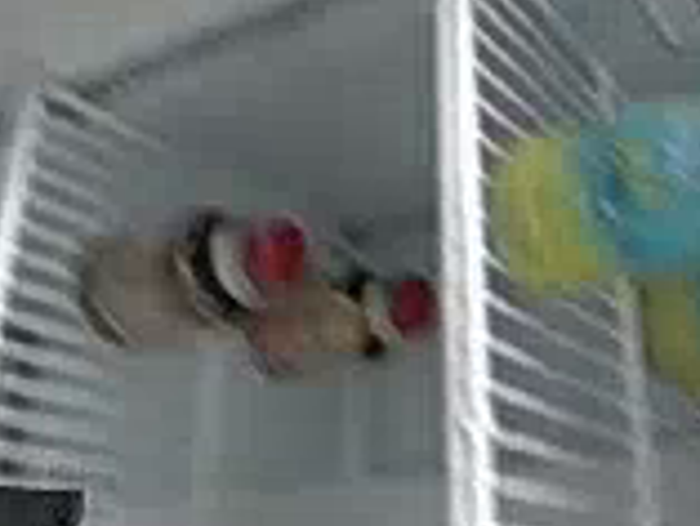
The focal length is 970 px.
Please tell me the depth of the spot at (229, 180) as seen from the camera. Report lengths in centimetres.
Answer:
Estimated at 69 centimetres.
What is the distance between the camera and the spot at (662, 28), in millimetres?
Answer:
Approximately 509 millimetres.
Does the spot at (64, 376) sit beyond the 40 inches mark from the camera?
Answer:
no
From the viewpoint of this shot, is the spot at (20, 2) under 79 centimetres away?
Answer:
yes
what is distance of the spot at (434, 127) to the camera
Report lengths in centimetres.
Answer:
Approximately 62 centimetres.
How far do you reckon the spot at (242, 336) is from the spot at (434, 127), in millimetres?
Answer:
Best guess: 212 millimetres.
